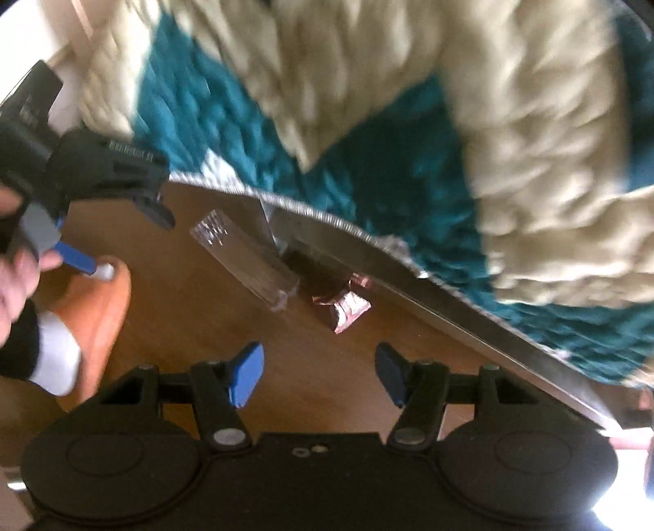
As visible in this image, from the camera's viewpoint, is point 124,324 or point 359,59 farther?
point 124,324

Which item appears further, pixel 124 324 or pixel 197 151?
pixel 124 324

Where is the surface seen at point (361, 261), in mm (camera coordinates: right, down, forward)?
(39, -17, 305)

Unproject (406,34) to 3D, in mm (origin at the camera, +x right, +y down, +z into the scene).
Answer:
(27, -78, 72)

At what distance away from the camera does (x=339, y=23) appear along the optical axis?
8.0 centimetres

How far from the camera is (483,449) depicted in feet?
0.160

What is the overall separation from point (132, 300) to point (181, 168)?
27.7 centimetres

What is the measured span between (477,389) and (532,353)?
26.1cm

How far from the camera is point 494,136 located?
0.277ft

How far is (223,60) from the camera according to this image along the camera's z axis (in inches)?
4.89

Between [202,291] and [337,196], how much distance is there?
277mm

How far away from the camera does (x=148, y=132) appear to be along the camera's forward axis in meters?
0.173

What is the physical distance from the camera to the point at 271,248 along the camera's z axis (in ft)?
1.291

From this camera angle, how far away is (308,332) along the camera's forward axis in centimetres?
37.4

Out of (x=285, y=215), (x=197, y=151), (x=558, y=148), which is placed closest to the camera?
(x=558, y=148)

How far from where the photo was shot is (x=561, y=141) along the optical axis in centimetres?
6.9

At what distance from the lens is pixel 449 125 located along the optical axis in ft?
0.305

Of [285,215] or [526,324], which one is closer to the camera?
[526,324]

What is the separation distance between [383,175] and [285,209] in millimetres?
185

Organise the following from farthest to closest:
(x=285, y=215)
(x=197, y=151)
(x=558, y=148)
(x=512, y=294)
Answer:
(x=285, y=215), (x=197, y=151), (x=512, y=294), (x=558, y=148)

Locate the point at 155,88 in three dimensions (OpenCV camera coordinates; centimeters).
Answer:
(-10.4, -11.8, 14.2)

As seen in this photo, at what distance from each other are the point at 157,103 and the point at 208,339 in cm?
29.2

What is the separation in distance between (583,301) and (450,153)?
103mm
